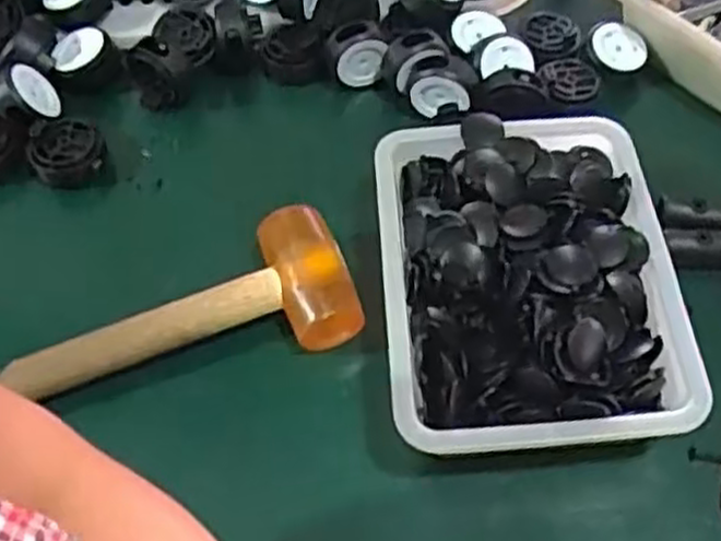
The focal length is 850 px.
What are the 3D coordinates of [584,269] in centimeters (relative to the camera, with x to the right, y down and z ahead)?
(13.9, -0.1, 52.3)

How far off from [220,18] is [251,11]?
0.046 metres

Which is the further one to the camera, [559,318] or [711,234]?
[711,234]

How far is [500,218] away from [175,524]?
282 millimetres

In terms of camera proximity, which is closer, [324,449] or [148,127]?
[324,449]

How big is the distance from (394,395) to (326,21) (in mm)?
384

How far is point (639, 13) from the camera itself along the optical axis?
2.262 ft

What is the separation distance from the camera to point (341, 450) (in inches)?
21.82

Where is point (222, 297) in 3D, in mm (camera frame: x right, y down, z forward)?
(-89, 17, 561)

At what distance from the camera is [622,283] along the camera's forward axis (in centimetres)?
53.1

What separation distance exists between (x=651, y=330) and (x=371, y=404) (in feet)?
0.604

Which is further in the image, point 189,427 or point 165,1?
point 165,1

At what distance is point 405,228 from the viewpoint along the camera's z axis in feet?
1.861

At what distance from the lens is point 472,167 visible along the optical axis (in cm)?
56.3

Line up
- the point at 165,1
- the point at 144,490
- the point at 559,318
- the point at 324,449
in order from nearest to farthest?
1. the point at 144,490
2. the point at 559,318
3. the point at 324,449
4. the point at 165,1

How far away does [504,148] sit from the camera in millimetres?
578

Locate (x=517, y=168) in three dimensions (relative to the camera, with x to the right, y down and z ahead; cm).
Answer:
(10.6, -6.8, 56.5)

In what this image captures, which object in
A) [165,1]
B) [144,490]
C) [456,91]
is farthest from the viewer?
[165,1]

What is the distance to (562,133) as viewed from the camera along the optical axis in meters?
0.593

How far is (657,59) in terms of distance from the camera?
2.278 feet

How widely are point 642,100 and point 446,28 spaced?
17.5 cm

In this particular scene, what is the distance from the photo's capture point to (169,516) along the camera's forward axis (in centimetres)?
38.1

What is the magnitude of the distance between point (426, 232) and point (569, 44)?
10.18 inches
